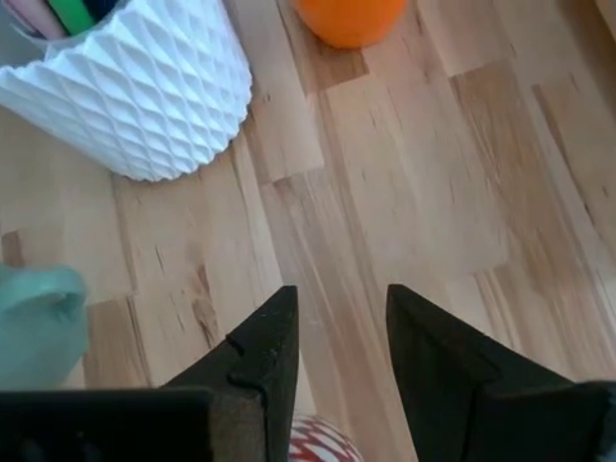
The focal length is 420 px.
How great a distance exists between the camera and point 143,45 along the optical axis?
162 millimetres

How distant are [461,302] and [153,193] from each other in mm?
201

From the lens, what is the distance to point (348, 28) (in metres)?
0.245

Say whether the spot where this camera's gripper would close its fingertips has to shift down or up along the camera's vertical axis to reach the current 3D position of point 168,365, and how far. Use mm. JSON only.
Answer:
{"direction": "down", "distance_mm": 61}

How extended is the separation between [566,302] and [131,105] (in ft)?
0.793

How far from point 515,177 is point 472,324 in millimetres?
89

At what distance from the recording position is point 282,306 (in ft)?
0.295

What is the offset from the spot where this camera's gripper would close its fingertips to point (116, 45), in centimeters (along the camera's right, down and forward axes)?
(-8.2, -8.8, 4.4)

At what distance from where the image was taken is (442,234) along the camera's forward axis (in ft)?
0.790

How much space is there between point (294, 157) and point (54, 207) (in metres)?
0.165

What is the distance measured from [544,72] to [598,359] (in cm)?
16.8

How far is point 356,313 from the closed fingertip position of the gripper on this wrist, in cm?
13.3

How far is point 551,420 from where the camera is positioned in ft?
0.149

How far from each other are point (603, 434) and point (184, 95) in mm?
202

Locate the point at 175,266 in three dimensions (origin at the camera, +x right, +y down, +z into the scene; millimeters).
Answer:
(-83, 22, 258)

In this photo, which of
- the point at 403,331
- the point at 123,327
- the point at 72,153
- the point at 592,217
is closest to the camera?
the point at 403,331

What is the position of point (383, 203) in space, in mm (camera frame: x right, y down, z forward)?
(45, -16, 249)

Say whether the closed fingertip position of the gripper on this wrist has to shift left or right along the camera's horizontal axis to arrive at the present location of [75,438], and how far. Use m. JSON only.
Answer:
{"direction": "left", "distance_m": 0.030}

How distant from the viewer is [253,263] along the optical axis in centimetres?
25.2

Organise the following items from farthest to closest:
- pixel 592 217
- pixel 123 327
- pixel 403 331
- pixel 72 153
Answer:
pixel 72 153 > pixel 123 327 > pixel 592 217 > pixel 403 331

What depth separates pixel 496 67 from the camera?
25.6 centimetres

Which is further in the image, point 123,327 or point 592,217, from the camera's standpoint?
point 123,327

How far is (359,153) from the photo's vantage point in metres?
0.257

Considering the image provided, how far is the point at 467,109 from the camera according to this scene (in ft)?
0.831

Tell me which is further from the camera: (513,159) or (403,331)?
(513,159)

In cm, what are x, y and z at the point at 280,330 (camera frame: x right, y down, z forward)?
(-0.5, 1.8, 7.7)

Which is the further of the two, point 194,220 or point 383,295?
point 194,220
